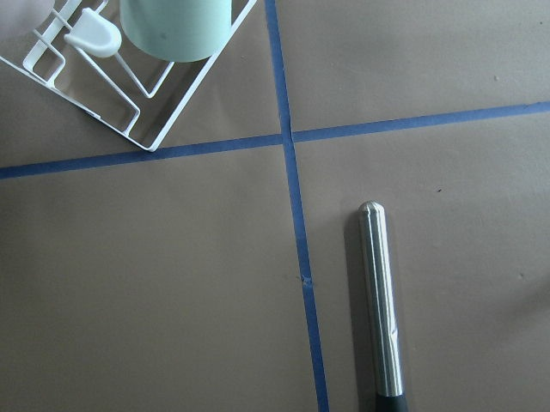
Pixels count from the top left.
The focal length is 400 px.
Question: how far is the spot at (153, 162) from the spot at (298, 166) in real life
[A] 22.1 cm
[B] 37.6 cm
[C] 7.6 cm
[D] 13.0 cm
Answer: [D]

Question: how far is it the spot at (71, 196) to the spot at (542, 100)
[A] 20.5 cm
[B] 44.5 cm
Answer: [B]

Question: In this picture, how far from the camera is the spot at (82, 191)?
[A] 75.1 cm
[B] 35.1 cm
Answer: [B]

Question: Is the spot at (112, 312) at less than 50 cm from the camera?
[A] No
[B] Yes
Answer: [B]

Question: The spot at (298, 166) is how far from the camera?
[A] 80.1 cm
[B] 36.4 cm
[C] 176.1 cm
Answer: [B]

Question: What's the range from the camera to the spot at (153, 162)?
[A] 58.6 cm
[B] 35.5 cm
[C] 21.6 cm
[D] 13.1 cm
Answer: [B]

